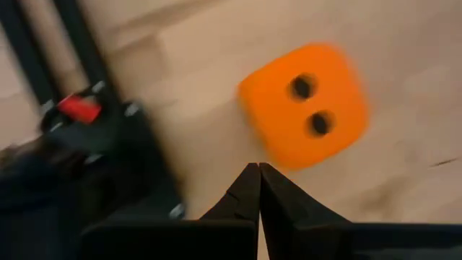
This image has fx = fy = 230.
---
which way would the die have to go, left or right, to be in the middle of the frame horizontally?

left

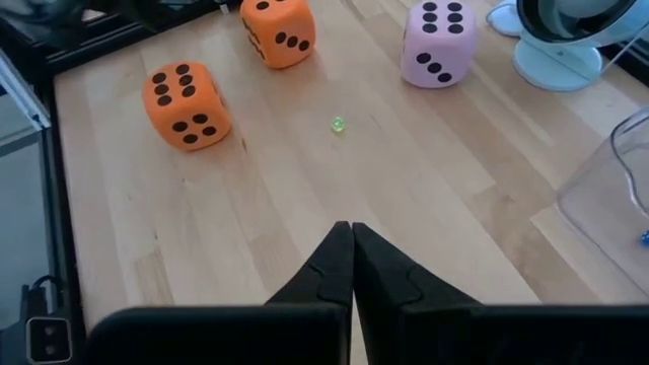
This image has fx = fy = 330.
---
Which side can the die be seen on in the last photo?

left

